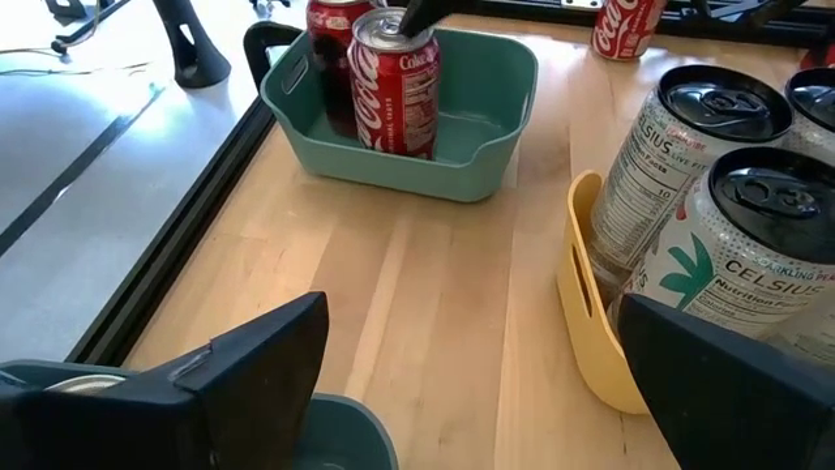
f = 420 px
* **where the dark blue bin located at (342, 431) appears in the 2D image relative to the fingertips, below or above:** Below
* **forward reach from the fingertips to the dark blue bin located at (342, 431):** 6.3cm
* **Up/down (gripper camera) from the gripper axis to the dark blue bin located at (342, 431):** Down
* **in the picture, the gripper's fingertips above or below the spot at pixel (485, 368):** Above
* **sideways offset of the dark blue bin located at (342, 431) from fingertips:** Left 4.8cm
